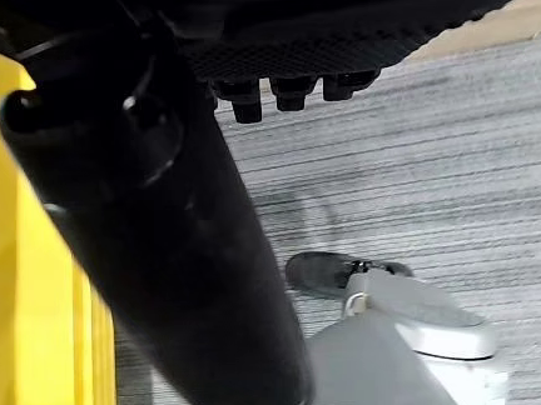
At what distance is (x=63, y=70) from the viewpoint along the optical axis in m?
0.05

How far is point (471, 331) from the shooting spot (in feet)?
0.82

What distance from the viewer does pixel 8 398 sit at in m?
0.34

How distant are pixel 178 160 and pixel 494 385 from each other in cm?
27.5

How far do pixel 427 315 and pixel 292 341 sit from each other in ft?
0.71

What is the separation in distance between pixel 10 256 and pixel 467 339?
1.329ft

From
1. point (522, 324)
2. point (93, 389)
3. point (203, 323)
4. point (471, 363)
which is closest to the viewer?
point (203, 323)

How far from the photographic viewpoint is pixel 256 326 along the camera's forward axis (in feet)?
0.23

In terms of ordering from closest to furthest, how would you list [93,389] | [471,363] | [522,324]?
[471,363]
[93,389]
[522,324]

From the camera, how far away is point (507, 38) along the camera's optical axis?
1.836ft

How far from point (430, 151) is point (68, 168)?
62.9cm

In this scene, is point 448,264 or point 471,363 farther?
point 448,264

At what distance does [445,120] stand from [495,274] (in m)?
0.24

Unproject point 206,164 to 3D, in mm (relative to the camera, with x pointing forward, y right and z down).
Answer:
(57, -10, -6)

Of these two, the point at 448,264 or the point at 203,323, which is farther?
the point at 448,264

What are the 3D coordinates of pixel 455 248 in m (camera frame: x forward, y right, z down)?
(0.582, 0.277, 0.069)

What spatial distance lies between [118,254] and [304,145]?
58.6 cm

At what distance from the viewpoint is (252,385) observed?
7.7 centimetres

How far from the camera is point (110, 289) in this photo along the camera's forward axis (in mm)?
57

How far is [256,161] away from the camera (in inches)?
24.77

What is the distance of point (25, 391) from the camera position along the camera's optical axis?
0.34 meters

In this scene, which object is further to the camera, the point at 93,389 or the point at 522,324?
the point at 522,324

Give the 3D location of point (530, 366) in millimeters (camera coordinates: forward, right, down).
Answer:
(555, 372, 237)
